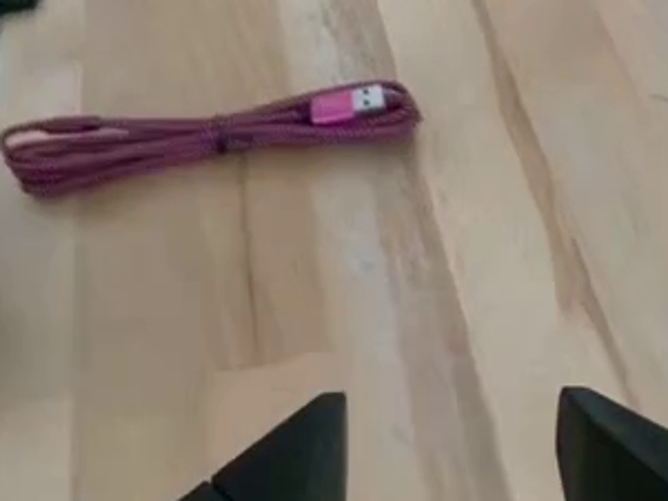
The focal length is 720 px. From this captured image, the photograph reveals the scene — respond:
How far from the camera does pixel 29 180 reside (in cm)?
29.9

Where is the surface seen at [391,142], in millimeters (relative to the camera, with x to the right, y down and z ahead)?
(24, -43, 295)

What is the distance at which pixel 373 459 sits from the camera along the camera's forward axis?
0.745 ft

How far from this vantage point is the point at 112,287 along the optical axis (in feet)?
0.912

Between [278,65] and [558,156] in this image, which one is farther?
[278,65]

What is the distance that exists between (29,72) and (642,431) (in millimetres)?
337

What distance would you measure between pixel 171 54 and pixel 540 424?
0.769ft

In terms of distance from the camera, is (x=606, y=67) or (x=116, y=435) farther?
(x=606, y=67)

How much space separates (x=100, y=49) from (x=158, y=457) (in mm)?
204

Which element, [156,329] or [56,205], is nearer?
[156,329]

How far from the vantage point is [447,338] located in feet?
0.806

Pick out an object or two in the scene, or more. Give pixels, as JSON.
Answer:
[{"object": "long magenta braided USB cable", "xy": [200, 131]}]

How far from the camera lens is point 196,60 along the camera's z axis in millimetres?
338

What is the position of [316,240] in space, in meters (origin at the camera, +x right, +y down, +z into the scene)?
(-0.006, -0.003, 0.275)

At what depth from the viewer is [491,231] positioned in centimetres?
26.6

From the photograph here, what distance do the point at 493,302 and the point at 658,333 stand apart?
56mm

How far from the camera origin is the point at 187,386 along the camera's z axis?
0.251 metres

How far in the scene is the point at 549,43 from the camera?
0.313 m
